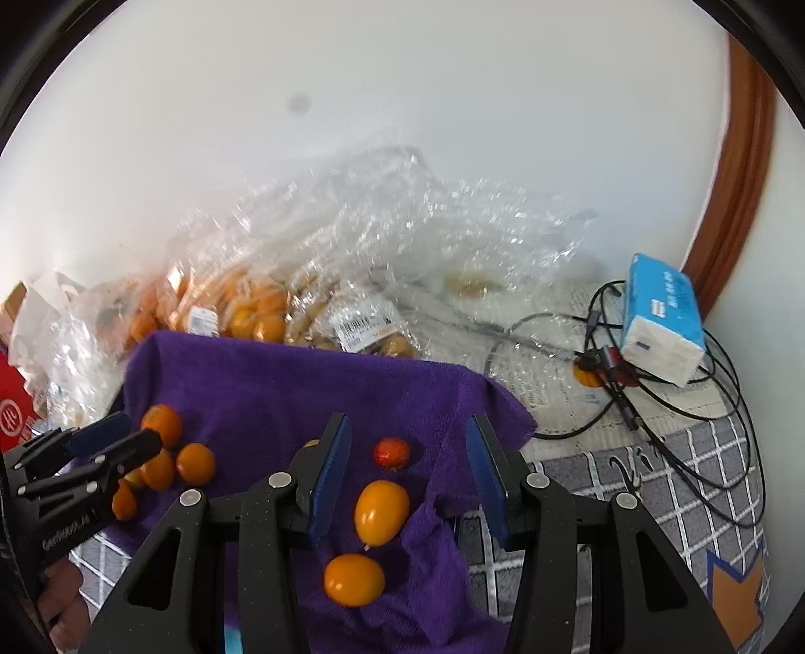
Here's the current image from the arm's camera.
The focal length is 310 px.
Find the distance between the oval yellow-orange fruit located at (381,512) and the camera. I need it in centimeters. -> 15.6 cm
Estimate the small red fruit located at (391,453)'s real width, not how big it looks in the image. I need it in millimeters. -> 24 mm
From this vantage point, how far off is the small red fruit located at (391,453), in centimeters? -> 18.8 cm
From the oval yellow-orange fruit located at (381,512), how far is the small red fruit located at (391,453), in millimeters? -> 41 mm
